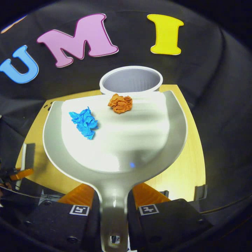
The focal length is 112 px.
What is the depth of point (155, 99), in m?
0.155
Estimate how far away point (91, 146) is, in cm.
15.2
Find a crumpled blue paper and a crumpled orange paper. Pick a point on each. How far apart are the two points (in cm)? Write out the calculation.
Crumpled blue paper: pixel (84, 122), depth ≈ 15.4 cm
Crumpled orange paper: pixel (120, 103), depth ≈ 15.5 cm
Difference in the image plane ≈ 5.9 cm
Depth difference = 15.5 − 15.4 = 0.1 cm
Total distance = √(difference in the image plane² + depth difference²) = √(5.9² + 0.1²) = 5.9 cm
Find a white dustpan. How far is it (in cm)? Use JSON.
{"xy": [115, 140], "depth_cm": 15.0}
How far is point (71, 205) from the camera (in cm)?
6.2
